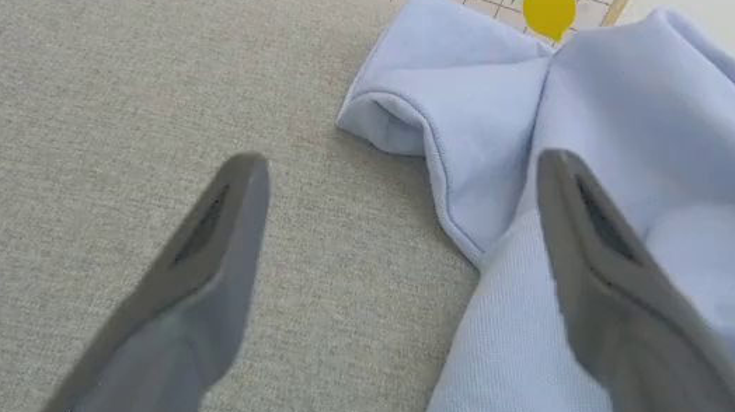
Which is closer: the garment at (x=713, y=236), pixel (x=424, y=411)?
Pixel (x=424, y=411).
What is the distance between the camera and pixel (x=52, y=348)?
Approx. 181 millimetres.
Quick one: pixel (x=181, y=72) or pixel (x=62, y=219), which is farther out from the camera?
Pixel (x=181, y=72).
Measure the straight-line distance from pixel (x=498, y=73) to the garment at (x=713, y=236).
Approx. 108 millimetres.
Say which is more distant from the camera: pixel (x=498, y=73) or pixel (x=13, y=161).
Pixel (x=498, y=73).
